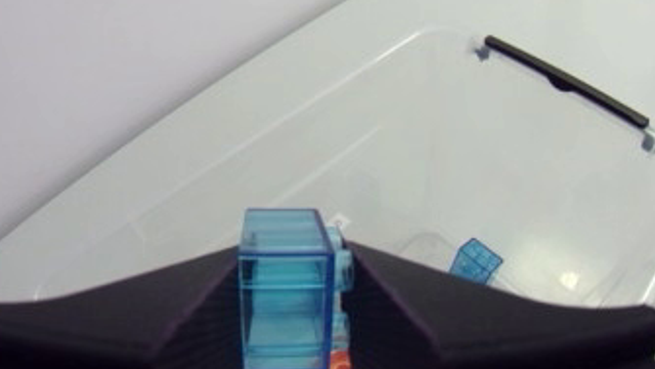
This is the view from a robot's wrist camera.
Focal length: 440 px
What's farther from the viewpoint: point column 399, row 246 or point column 360, row 73?
point column 399, row 246
dist point column 360, row 73 to point column 476, row 108 (inches)? Round it.
3
Where along the depth axis is point column 241, row 205, counting from the camera (inches)? Round it.
9
What is the Euclidean distance between point column 241, row 205 and point column 431, row 235 (inches)? Round it.
8
Point column 431, row 235: less than 8.2 inches from camera? (yes/no)
no
Of the two, point column 585, row 20 and point column 476, row 108, which is closest to the camera?
point column 476, row 108
Quick check: how far is point column 399, row 246 from point column 585, row 20 (inches)? Round it.
18
What's the z-distance of point column 489, row 204 from the camera (inches)? Round it.
12
